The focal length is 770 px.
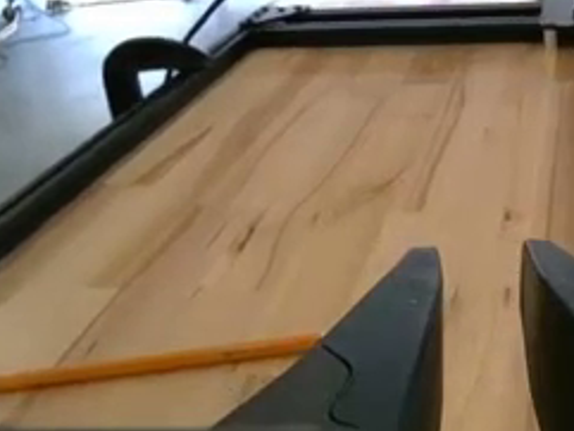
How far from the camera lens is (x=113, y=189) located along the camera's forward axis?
22.19 inches

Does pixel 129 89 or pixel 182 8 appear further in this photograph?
pixel 182 8

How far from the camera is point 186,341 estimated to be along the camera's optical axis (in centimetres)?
39.9

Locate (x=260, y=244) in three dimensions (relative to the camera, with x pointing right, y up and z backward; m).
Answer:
(-0.014, -0.016, -0.468)

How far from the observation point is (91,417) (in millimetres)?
364

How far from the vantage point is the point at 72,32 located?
4.341m

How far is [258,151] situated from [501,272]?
240 millimetres

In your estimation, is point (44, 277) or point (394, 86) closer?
point (44, 277)

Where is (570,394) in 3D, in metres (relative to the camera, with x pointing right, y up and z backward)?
(0.030, -0.019, -0.081)

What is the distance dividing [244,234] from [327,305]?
0.319 ft

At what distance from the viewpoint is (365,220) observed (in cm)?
46.9

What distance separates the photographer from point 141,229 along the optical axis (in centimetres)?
50.8

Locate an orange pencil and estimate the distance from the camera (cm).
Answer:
[151,363], 38.4 cm

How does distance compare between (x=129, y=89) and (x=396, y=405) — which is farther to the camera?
(x=129, y=89)

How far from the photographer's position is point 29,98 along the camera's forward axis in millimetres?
3518

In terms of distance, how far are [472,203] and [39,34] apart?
429.5 cm

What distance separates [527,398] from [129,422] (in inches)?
6.76

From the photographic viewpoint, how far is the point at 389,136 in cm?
56.6
